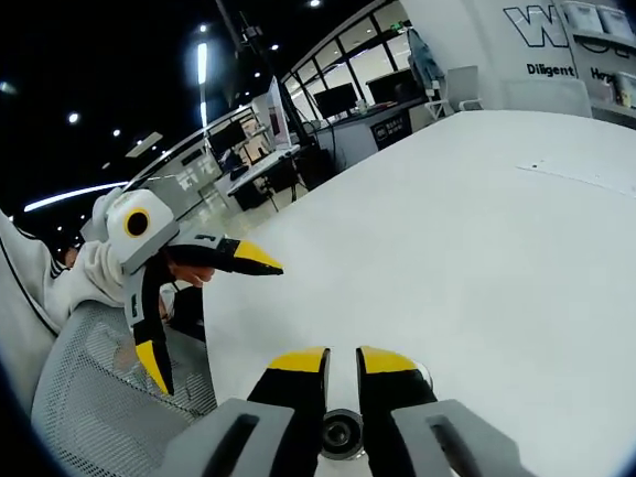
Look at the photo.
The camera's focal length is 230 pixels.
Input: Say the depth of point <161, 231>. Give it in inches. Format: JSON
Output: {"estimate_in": 7.8}
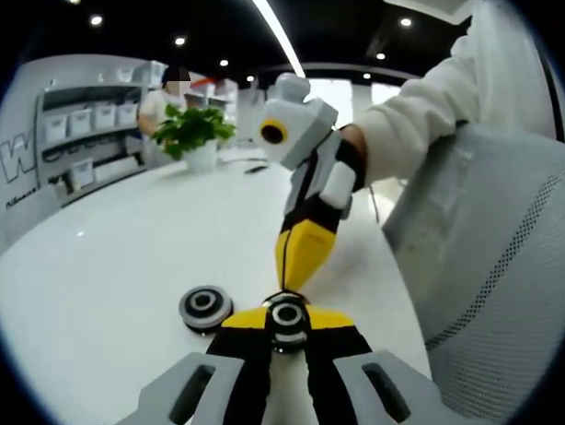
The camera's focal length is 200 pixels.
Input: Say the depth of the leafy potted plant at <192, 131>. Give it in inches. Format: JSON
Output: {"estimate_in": 25.7}
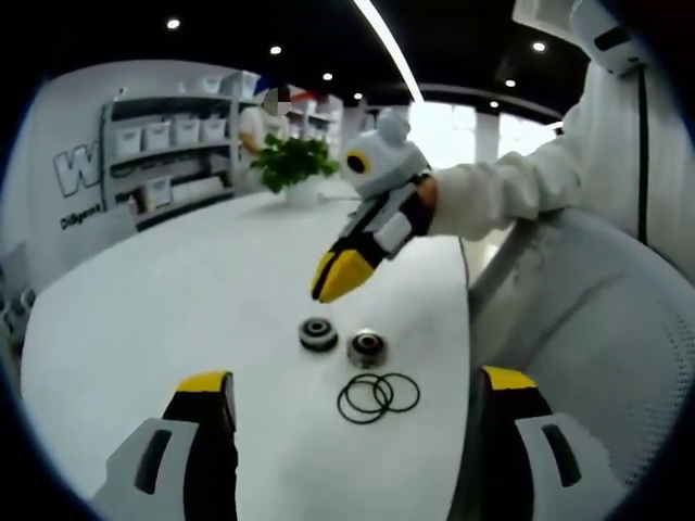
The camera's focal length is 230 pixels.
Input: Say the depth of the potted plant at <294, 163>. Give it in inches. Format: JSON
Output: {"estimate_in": 30.2}
